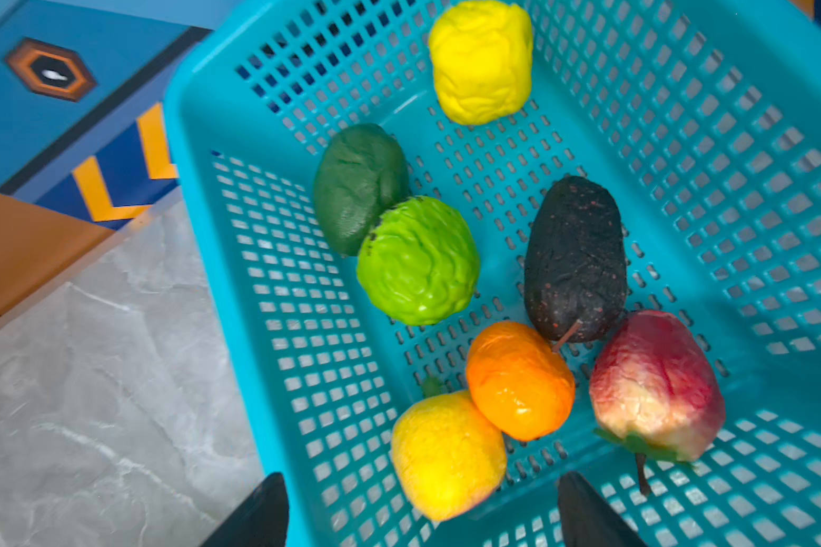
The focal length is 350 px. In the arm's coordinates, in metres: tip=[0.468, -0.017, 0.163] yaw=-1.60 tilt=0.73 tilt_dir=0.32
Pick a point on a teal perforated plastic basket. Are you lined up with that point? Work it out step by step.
Teal perforated plastic basket: pixel (191, 162)
Where the gripper would land if it went straight down: (478, 438)
Gap right in the picture ≈ -0.155 m
Gap up in the picture ≈ 0.140 m
Picture right, in the arm's axes = (cos(yaw), sin(yaw)) = (cos(-1.60), sin(-1.60)) = (-0.029, -1.000)
Picture up, in the arm's axes = (-sin(yaw), cos(yaw)) = (1.000, -0.029)
Move = gap right * picture right + gap up * picture up = -0.155 * (-0.029, -1.000) + 0.140 * (1.000, -0.029) = (0.144, 0.151) m
Goal = tip + move = (0.468, -0.017) + (0.144, 0.151) = (0.612, 0.134) m
Length of the move = sqrt(0.144^2 + 0.151^2) = 0.209 m
Lined up (within 0.02 m)? 0.209 >= 0.02, so no
